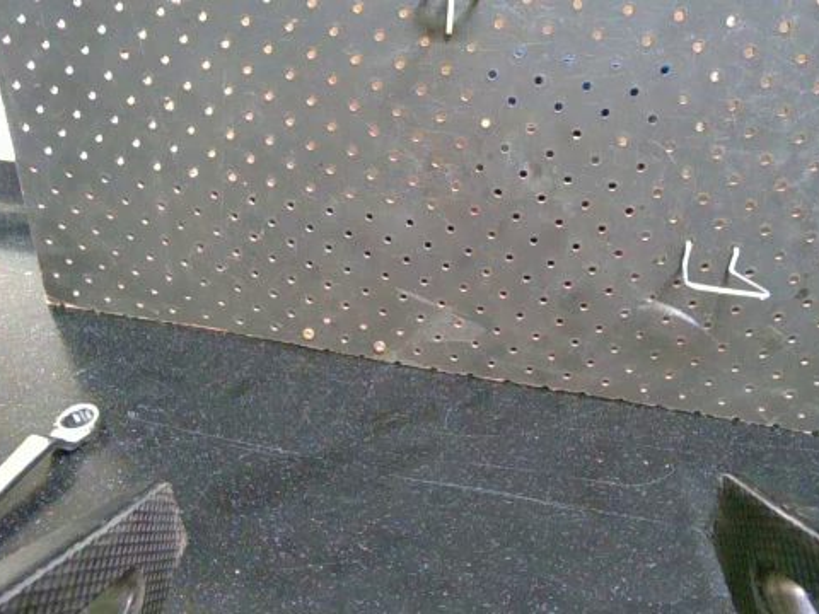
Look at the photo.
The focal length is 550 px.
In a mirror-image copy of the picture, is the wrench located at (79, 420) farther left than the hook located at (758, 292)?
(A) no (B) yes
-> (A)
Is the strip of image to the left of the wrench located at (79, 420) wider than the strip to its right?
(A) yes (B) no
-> (B)
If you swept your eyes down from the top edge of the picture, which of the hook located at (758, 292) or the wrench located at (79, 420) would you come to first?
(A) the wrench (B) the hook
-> (B)
